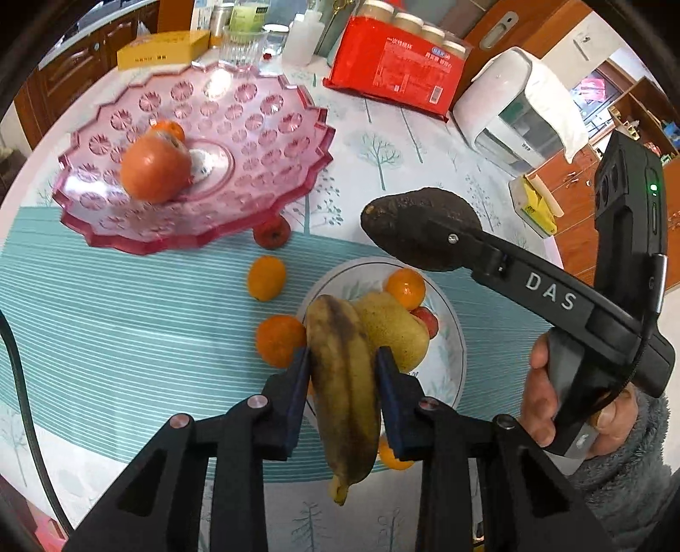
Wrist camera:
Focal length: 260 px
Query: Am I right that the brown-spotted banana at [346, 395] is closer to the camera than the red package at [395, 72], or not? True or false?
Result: true
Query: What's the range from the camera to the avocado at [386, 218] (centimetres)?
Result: 15.8cm
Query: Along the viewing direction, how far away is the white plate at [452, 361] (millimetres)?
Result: 271mm
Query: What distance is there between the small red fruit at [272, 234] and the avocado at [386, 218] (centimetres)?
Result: 10.3cm
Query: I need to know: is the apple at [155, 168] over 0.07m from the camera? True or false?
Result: true
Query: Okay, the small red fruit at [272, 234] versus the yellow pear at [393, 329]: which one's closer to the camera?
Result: the yellow pear
